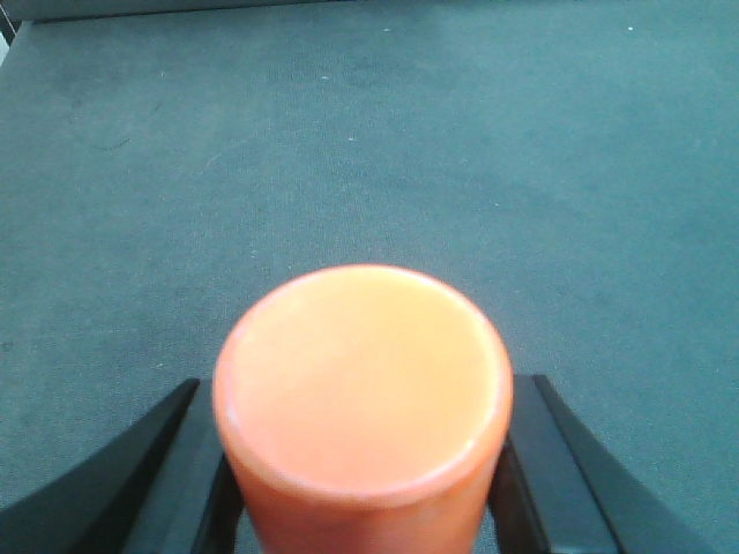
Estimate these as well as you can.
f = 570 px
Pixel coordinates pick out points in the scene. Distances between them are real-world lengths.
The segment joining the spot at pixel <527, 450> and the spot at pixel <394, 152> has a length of 21.1 in.
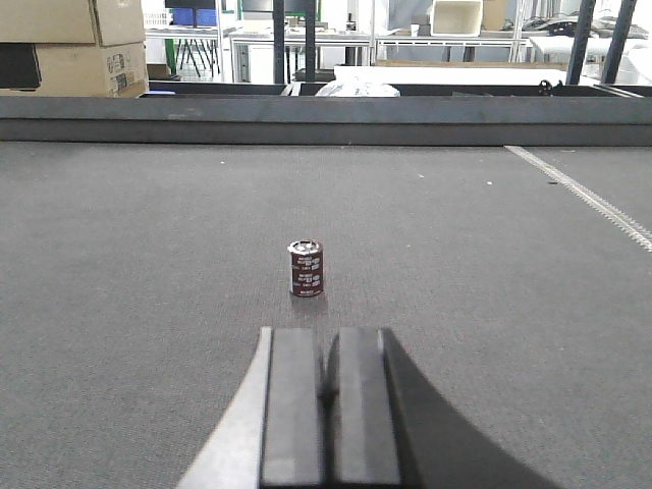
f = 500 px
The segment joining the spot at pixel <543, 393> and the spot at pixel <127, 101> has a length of 31.6 in.
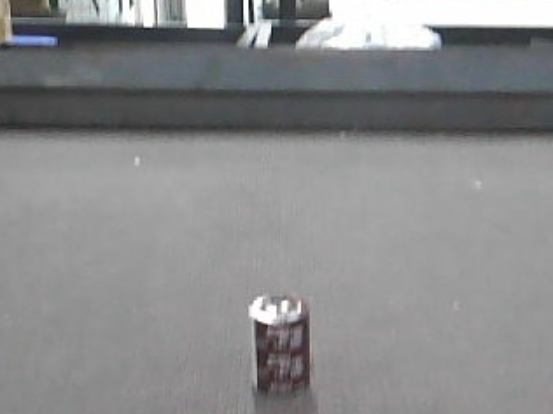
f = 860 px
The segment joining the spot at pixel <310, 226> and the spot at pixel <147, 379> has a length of 9.4 in.
